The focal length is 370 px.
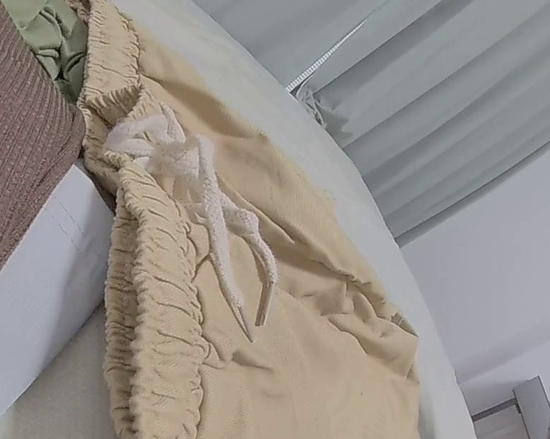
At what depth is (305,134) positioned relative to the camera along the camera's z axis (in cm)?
92.5

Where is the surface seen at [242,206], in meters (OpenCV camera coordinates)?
(-0.017, -0.007, 0.202)

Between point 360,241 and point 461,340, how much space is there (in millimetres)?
1787

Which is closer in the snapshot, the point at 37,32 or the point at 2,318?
the point at 2,318

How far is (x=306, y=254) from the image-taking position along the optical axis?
0.247 m

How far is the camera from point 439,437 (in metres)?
0.501

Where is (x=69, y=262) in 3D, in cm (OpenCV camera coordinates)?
(-6.5, 1.3, 10.4)

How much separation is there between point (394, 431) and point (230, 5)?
1213 mm

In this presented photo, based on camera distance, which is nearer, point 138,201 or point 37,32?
point 138,201

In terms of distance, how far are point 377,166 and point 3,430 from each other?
1.909m

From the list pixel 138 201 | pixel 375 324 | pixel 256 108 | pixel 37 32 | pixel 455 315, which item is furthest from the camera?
pixel 455 315

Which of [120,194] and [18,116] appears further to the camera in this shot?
[120,194]

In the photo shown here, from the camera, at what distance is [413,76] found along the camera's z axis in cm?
149.2

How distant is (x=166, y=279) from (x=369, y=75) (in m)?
1.522

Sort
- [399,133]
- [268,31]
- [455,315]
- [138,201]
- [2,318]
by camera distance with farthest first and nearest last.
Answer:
[455,315], [399,133], [268,31], [138,201], [2,318]

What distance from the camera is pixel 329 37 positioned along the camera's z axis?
1300 mm

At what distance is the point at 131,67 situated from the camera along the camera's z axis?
173 mm

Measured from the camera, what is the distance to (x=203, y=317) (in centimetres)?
11.8

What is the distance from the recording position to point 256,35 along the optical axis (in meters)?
1.228

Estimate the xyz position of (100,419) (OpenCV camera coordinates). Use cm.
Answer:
(-5.1, 6.3, 9.4)

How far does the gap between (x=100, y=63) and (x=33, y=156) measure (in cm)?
8.8

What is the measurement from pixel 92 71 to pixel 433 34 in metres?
1.524

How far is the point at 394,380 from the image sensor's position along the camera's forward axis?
36.9 cm
